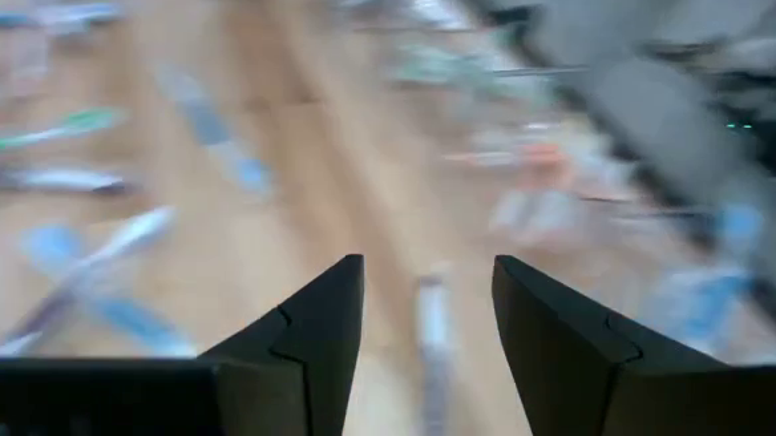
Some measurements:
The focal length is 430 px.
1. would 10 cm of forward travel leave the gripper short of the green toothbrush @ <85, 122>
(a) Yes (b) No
a
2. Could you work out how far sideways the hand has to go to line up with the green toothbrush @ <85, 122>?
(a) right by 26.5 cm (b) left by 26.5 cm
b
